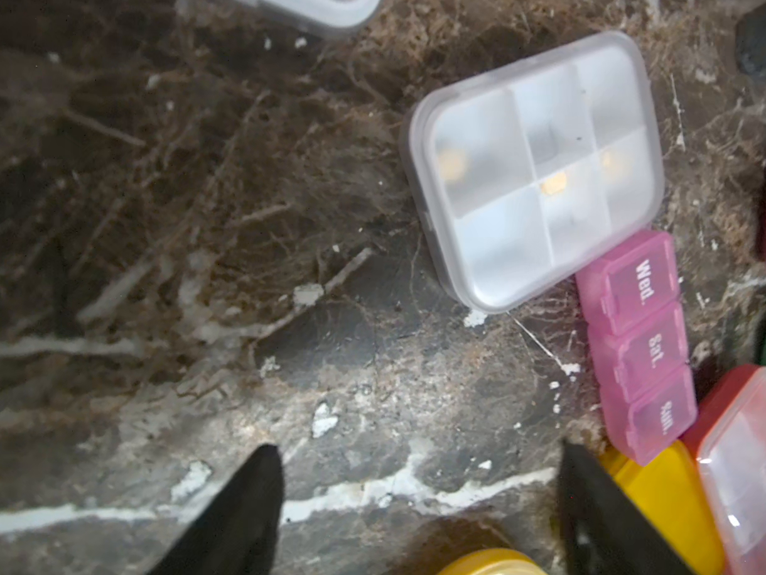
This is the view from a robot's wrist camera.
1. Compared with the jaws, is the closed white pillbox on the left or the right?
right
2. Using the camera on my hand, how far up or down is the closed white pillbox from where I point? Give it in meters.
up by 0.043
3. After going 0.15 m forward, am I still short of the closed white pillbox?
No
